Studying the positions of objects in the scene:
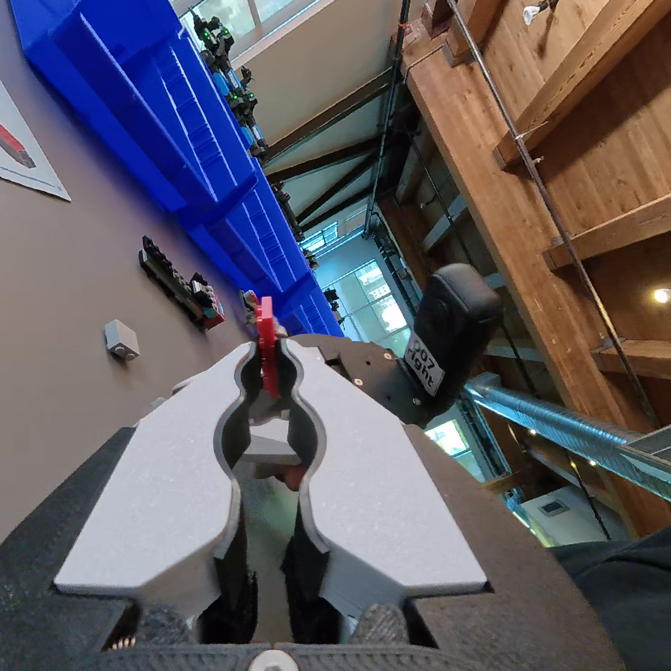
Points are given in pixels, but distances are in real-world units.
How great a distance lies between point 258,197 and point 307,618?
63.7cm

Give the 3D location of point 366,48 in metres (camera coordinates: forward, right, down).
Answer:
(5.089, 0.234, -2.972)

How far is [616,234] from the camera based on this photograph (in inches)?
156.19

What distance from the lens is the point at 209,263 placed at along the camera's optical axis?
543mm

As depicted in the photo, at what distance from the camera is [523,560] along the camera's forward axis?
0.069m

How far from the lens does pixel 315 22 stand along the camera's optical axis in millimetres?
4307

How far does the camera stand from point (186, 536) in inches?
2.54

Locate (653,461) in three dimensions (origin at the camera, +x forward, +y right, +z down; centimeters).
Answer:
(334.6, 218.9, 92.7)

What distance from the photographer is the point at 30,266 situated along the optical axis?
7.25 inches

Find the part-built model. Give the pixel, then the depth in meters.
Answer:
(181, 282), 0.340 meters

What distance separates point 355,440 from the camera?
9.0cm

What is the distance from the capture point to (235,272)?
580 millimetres

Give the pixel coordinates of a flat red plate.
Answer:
(268, 352)

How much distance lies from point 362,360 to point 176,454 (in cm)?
22.7
